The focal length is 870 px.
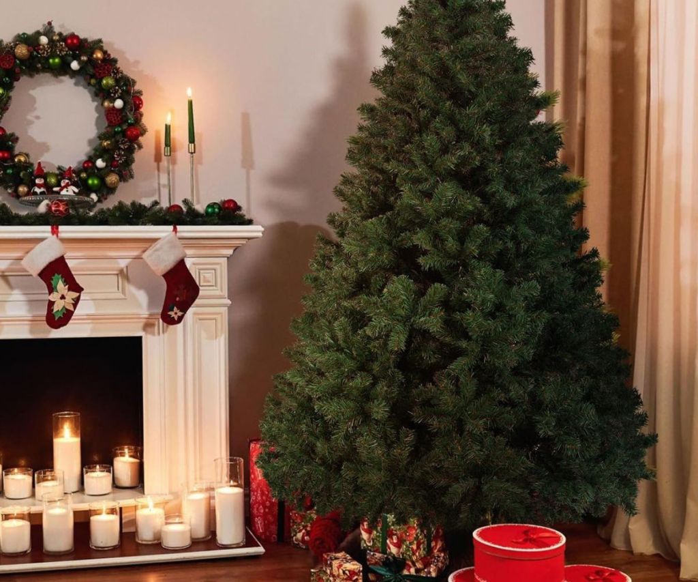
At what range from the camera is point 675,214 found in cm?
274

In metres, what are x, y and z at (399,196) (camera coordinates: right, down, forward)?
(0.13, -0.25, 2.32)

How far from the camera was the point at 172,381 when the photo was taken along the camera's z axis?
3.02 meters

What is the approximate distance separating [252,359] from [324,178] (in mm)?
768

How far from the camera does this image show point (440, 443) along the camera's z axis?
2150 mm

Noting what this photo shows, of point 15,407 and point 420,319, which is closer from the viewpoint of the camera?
point 420,319

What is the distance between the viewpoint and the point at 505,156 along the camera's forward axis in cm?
220

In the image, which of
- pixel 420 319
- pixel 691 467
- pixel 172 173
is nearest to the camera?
pixel 420 319

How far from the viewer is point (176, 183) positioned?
3277 mm

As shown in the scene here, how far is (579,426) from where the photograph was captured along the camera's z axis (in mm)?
2156

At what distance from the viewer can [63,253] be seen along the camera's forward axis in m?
2.78

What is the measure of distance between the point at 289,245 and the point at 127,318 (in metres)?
0.73

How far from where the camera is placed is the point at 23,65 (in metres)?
3.08

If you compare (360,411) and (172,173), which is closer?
(360,411)

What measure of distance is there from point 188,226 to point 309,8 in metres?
1.08

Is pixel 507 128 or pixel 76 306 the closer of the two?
pixel 507 128

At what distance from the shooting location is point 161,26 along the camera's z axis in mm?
3260

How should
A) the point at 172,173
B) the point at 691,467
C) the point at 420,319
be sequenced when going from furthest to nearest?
the point at 172,173 > the point at 691,467 > the point at 420,319

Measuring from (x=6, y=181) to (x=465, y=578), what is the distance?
6.85 ft

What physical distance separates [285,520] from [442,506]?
38.6 inches

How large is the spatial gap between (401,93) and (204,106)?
1.20 meters

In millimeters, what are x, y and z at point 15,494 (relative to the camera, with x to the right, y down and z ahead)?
(-1127, 686, 2926)

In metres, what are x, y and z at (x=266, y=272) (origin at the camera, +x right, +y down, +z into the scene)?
(-0.32, -0.07, 3.39)
